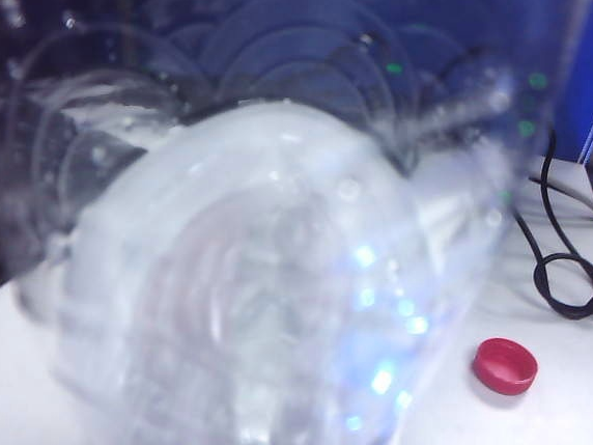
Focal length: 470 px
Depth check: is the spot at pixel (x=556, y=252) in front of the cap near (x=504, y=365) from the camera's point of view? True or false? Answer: false
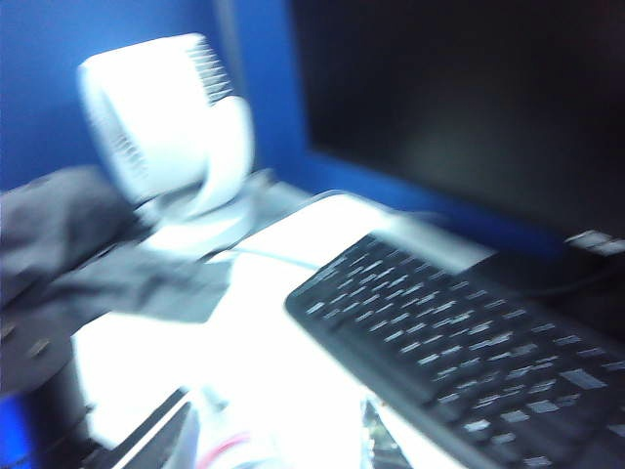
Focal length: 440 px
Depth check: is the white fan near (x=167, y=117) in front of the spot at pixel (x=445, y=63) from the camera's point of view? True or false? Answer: false
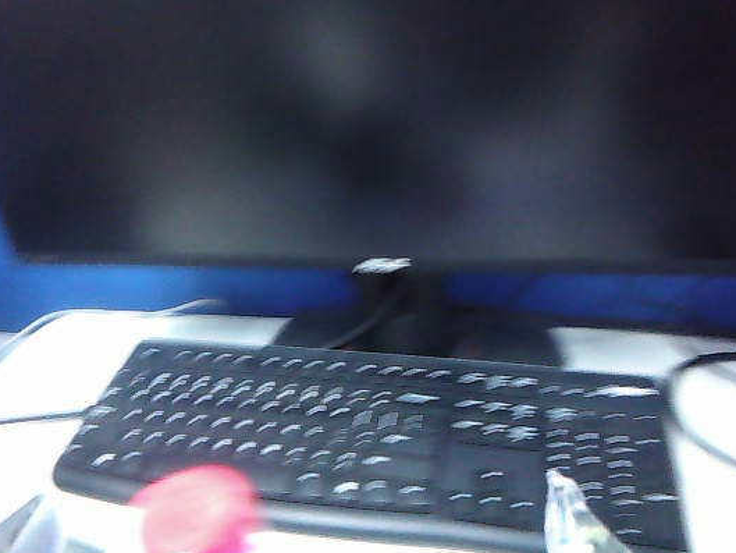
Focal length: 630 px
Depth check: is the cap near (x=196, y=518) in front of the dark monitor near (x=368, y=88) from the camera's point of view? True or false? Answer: true
